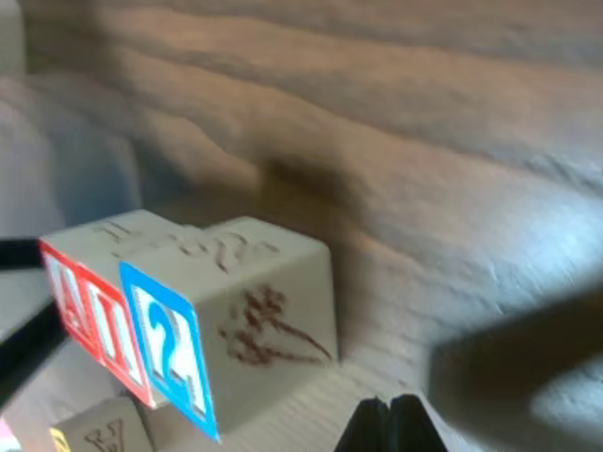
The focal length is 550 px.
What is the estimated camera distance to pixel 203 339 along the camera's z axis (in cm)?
9.2

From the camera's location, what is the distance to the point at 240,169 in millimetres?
124

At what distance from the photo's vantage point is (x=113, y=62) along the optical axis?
160 millimetres

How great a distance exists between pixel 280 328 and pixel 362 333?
1.7 centimetres

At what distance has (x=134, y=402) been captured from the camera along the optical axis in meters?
0.255

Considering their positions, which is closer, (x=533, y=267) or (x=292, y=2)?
(x=533, y=267)

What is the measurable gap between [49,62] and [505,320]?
0.598ft

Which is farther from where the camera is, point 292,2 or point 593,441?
point 292,2

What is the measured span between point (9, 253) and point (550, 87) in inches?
6.95

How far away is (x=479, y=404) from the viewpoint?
0.286 feet

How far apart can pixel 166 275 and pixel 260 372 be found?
0.024 metres

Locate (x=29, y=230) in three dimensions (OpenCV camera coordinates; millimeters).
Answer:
(-139, 2, 305)

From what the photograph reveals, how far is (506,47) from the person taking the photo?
66mm

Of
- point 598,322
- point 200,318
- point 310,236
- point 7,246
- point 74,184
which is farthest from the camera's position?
point 74,184

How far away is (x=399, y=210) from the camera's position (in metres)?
0.089

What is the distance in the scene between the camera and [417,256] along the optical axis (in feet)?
0.291

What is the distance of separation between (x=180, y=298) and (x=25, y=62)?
0.169 meters

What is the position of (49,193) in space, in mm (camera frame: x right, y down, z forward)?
(-107, -14, 253)

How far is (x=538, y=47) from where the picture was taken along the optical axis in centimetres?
6.2

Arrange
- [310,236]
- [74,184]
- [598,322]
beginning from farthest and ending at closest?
[74,184] → [310,236] → [598,322]

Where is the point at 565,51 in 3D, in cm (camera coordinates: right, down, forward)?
(3.1, -2.1, 6.0)

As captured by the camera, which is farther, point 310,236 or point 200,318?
point 310,236

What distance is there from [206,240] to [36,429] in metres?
0.550
